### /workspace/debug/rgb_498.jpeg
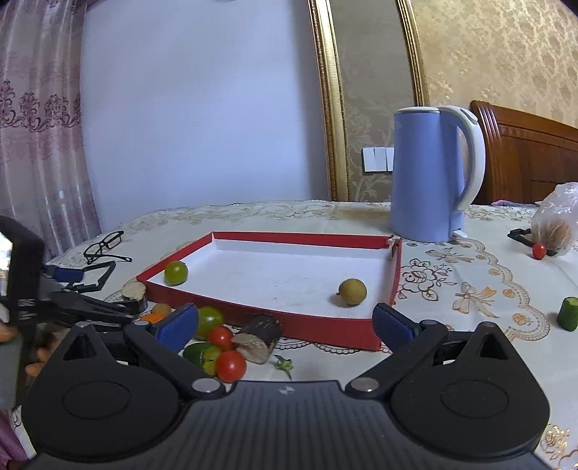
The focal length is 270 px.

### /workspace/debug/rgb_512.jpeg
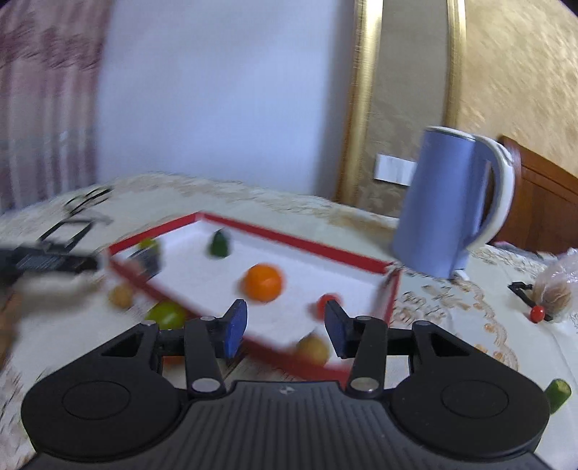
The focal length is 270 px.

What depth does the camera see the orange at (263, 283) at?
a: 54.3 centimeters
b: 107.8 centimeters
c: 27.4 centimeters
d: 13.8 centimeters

c: 27.4 centimeters

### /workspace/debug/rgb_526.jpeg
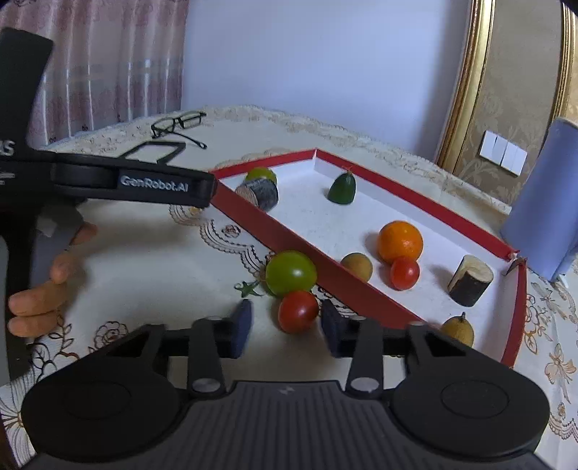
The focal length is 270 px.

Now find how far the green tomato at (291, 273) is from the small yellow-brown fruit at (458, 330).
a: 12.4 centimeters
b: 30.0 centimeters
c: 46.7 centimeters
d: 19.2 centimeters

a: 12.4 centimeters

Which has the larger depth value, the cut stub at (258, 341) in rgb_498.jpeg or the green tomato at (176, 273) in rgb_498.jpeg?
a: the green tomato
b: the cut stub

a: the green tomato

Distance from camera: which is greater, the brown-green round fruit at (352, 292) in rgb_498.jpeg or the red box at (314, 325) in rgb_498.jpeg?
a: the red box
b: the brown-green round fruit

b: the brown-green round fruit

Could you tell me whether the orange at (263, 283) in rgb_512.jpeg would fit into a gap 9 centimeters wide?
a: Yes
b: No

a: Yes

